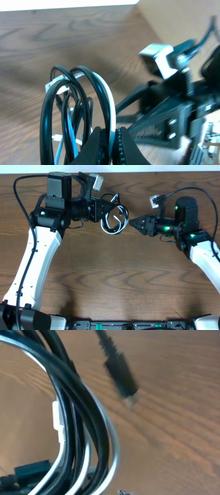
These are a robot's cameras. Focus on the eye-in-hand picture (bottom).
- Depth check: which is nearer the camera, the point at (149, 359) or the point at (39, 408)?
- The point at (149, 359)
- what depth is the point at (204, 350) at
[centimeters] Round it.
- Approx. 35 centimeters
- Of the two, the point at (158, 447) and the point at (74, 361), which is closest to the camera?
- The point at (158, 447)
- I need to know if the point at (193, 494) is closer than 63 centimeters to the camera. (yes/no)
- Yes
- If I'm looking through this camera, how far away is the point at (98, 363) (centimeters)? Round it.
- Approx. 47 centimeters
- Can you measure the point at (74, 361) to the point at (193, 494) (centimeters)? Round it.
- Approx. 33 centimeters
